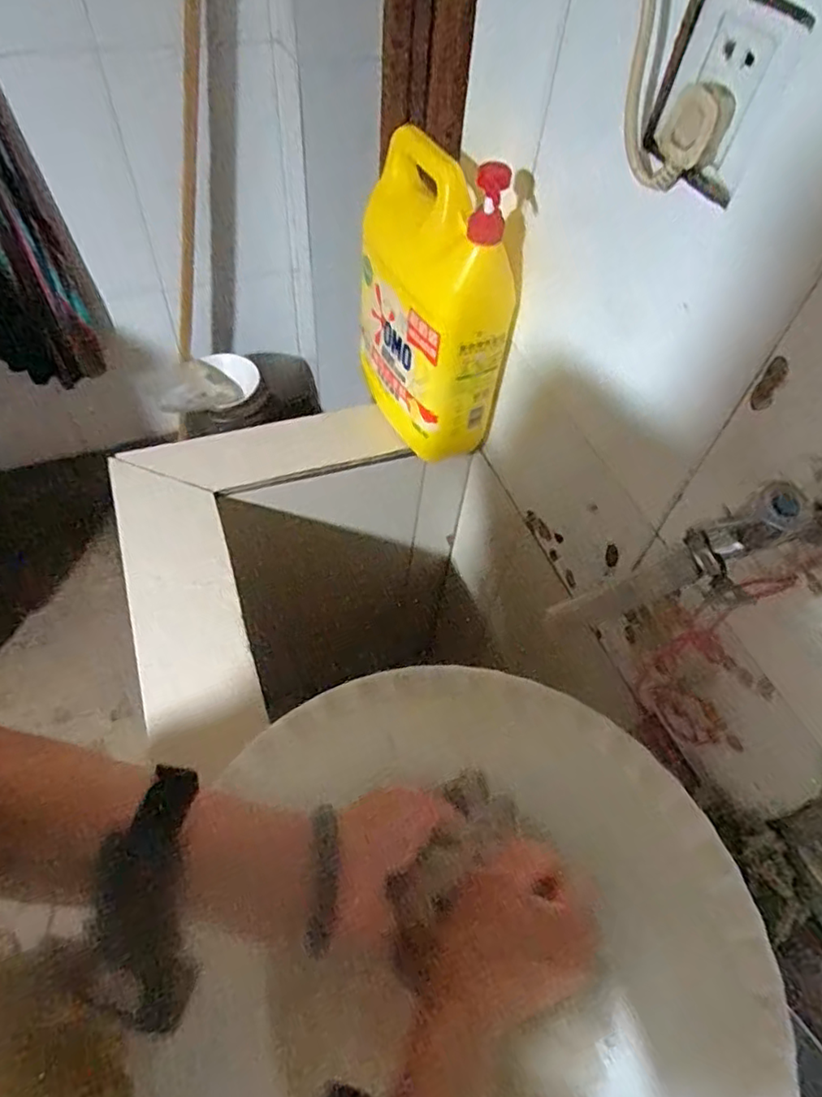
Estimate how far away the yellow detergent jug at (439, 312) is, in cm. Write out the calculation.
Opposite edges: (426, 134), (426, 462)
True size ≈ 37.1 cm
Apparent size = 462 - 134 = 328 px
Focal length ≈ 630 px
Distance from the camera = focal length × true size / apparent size = 630 × 37.1 / 328 = 71.3 cm
